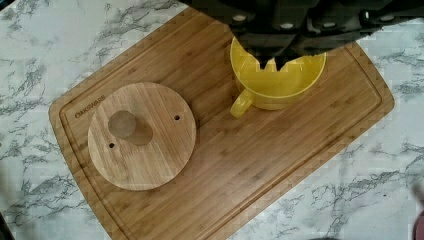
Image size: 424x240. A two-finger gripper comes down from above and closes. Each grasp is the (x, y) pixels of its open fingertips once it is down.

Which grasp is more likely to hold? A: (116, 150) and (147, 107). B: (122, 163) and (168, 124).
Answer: A

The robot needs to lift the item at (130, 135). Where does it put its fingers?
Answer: [[121, 149], [142, 108]]

